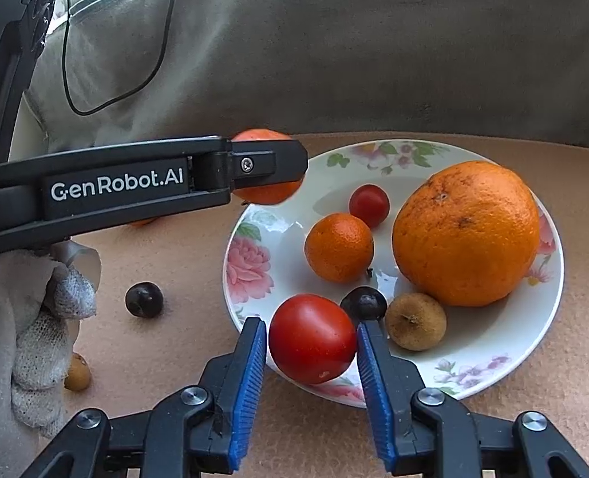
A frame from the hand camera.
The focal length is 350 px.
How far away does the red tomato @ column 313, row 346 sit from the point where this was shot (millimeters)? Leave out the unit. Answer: 108
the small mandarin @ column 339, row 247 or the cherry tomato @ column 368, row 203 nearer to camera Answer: small mandarin
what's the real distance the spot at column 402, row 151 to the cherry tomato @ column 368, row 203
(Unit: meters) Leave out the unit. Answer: 0.053
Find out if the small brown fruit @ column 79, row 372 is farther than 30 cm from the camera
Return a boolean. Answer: False
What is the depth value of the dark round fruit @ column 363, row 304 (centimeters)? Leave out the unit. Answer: 15.8
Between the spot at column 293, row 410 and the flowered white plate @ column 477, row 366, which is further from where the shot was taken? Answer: spot at column 293, row 410
